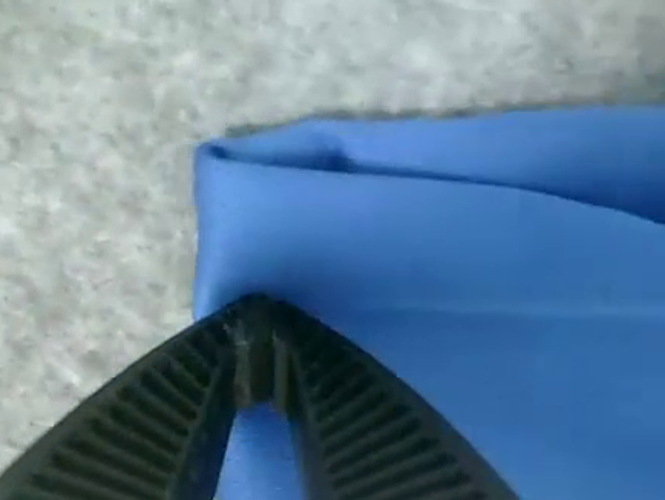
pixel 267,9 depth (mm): 98
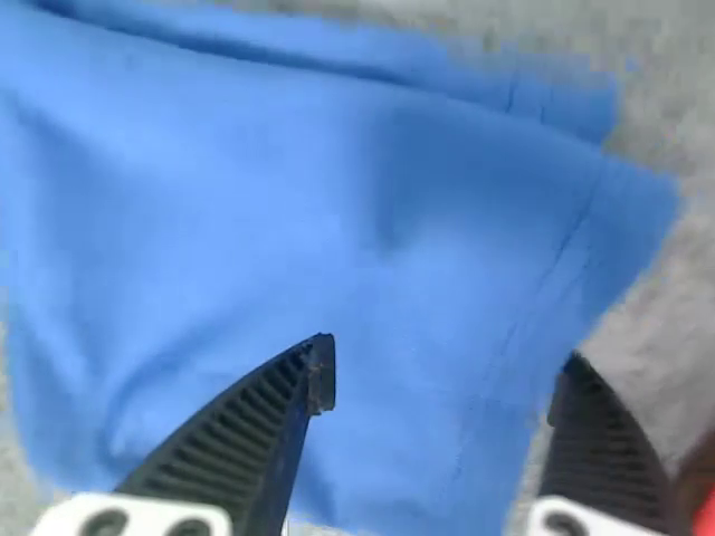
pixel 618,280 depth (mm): 155
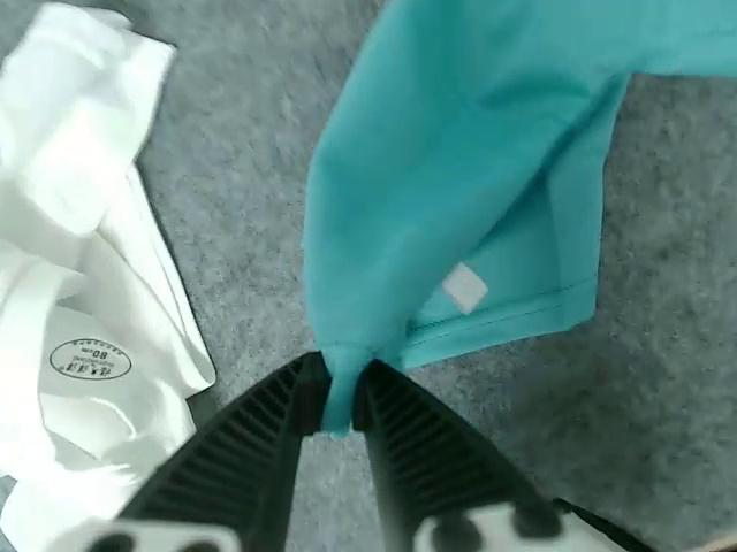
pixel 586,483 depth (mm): 236
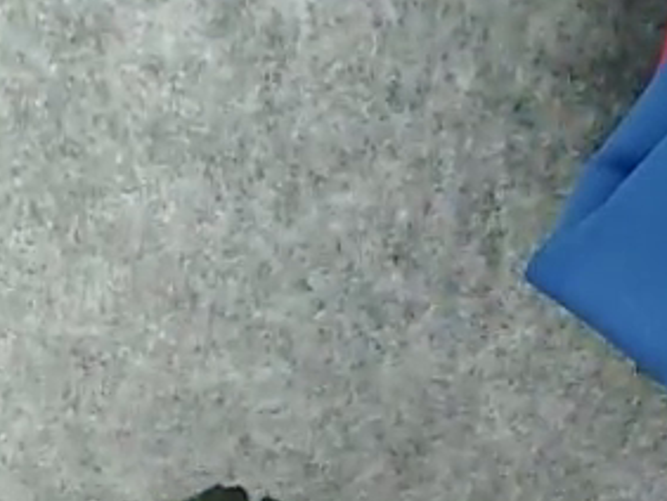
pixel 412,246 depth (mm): 223
